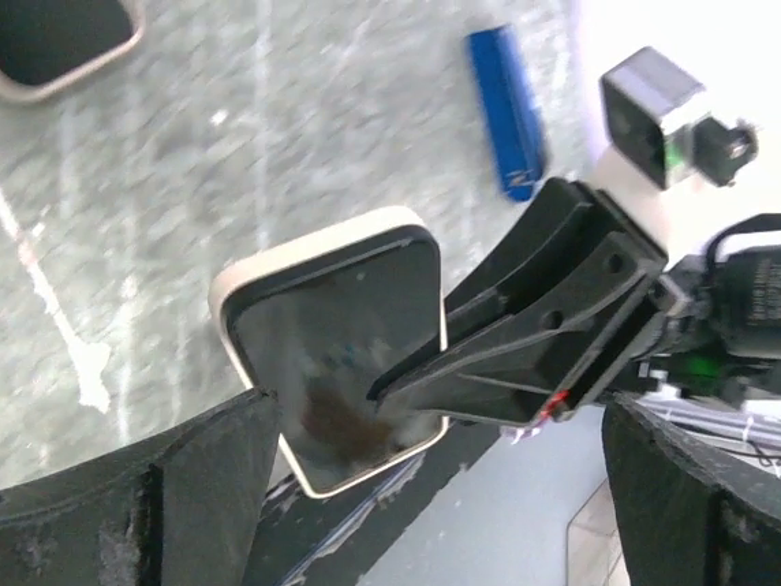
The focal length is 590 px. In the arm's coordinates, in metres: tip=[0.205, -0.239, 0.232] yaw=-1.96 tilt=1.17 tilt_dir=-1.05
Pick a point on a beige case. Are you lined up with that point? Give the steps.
Beige case: pixel (15, 89)
Spot straight below the gripper: (59, 345)
Gap right in the picture ≈ -0.019 m
Gap up in the picture ≈ 0.109 m
Picture right, in the arm's axes = (cos(yaw), sin(yaw)) = (cos(-1.96), sin(-1.96)) = (-0.379, -0.925)
Picture up, in the arm's axes = (-sin(yaw), cos(yaw)) = (0.925, -0.379)
Move = gap right * picture right + gap up * picture up = -0.019 * (-0.379, -0.925) + 0.109 * (0.925, -0.379) = (0.108, -0.024) m
Goal = tip + move = (0.205, -0.239) + (0.108, -0.024) = (0.313, -0.263) m
Distance to move = sqrt(0.108^2 + (-0.024)^2) = 0.111 m
Lined up (within 0.02 m)? 0.111 >= 0.02, so no
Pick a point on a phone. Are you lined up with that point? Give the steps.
Phone: pixel (329, 303)
Spot straight below the gripper: (59, 345)
Gap right in the picture ≈ 0.010 m
Gap up in the picture ≈ 0.023 m
Picture right, in the arm's axes = (cos(yaw), sin(yaw)) = (cos(-1.96), sin(-1.96)) = (-0.379, -0.925)
Picture up, in the arm's axes = (-sin(yaw), cos(yaw)) = (0.925, -0.379)
Move = gap right * picture right + gap up * picture up = 0.010 * (-0.379, -0.925) + 0.023 * (0.925, -0.379) = (0.017, -0.018) m
Goal = tip + move = (0.205, -0.239) + (0.017, -0.018) = (0.222, -0.257) m
Distance to move = sqrt(0.017^2 + (-0.018)^2) = 0.025 m
Lined up (within 0.02 m)? 0.025 >= 0.02, so no
